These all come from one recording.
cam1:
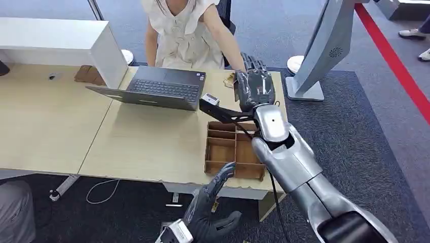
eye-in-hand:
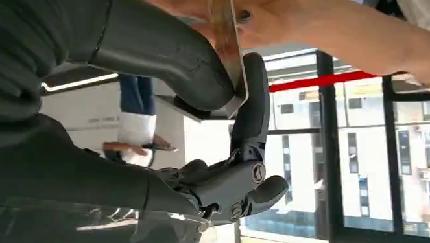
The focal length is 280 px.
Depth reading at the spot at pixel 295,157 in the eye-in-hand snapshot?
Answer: About 11.9 feet
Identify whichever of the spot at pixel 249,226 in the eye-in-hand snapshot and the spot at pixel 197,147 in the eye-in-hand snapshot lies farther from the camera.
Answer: The spot at pixel 249,226 in the eye-in-hand snapshot
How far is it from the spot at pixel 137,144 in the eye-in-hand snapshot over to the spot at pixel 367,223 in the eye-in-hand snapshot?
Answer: About 8.5 feet
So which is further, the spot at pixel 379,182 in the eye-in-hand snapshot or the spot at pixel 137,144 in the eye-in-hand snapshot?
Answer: The spot at pixel 379,182 in the eye-in-hand snapshot
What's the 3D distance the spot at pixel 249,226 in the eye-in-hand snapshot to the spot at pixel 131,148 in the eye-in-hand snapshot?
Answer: About 7.3 feet
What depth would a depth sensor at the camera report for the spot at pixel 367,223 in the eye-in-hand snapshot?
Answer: About 9.9 feet
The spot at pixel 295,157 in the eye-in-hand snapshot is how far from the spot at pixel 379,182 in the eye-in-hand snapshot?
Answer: About 3.4 feet
